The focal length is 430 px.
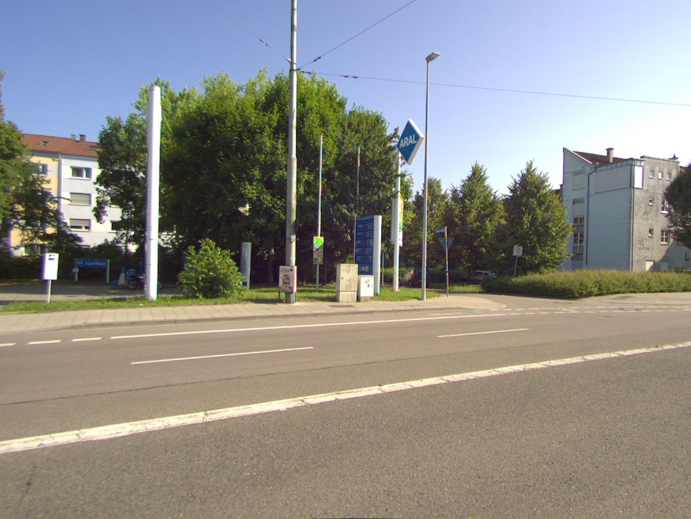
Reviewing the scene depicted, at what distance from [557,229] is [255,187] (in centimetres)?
2055

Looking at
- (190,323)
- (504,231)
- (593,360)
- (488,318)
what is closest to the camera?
(593,360)

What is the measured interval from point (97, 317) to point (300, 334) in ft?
18.5

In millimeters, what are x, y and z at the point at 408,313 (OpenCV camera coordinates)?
(2031, 1661, 13488)

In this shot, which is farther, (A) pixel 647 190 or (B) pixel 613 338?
(A) pixel 647 190

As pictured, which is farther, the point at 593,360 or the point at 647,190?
the point at 647,190

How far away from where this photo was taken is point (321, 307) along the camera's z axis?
13733 mm

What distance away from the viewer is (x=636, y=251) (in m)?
37.9

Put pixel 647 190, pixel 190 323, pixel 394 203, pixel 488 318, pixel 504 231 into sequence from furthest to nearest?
1. pixel 647 190
2. pixel 504 231
3. pixel 394 203
4. pixel 488 318
5. pixel 190 323

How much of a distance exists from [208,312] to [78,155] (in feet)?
150

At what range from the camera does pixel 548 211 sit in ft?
93.4

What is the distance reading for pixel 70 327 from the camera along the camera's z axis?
1030 cm

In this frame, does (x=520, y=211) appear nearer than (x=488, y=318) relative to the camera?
No

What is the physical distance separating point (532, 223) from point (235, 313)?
23.3 m

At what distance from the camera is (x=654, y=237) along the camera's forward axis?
126 feet

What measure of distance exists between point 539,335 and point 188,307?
9.77 metres

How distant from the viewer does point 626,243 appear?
37.5 m

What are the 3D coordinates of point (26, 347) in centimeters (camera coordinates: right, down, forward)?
(-567, 150, 775)

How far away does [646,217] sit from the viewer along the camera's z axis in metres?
38.1

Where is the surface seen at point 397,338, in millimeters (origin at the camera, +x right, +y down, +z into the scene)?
(1080, 1572, 8771)

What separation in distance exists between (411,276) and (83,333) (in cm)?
3091

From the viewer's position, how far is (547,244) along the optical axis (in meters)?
30.8

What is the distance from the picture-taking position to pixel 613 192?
127 ft
